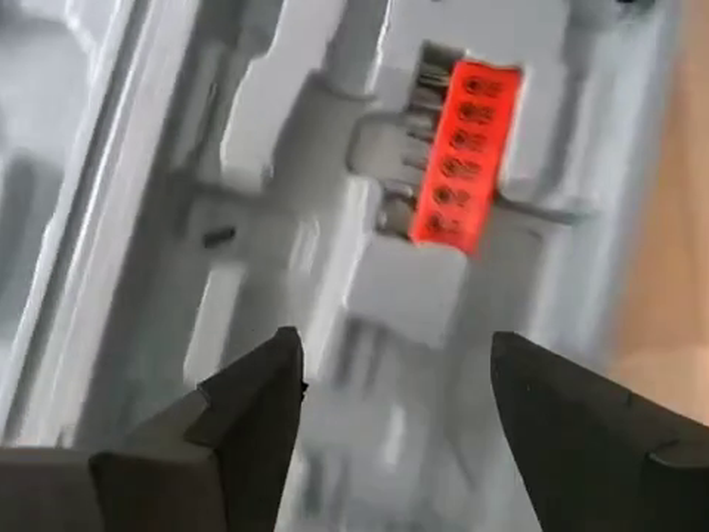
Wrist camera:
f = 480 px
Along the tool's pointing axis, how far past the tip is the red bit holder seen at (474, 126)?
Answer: Approx. 1.4 inches.
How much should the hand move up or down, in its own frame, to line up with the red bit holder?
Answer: Approximately 1.9 inches up.
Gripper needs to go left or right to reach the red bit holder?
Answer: Right, I think.
